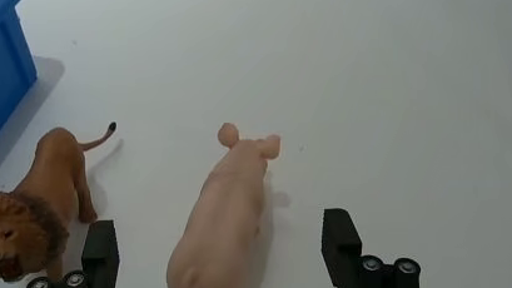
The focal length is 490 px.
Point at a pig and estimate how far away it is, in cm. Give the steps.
Pixel: (227, 208)
Edges: (191, 211), (257, 236)
Span in pixels = √((257 - 191)² + (236 - 211)²) = 71 px
Actual span ≈ 3.0 cm
Distance = focal length × actual span / span in pixels = 490 × 3.0 / 71 = 20.7 cm
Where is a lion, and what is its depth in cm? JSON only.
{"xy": [39, 205], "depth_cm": 19.2}
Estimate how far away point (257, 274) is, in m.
0.234
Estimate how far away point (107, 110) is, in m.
0.315
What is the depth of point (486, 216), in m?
0.251
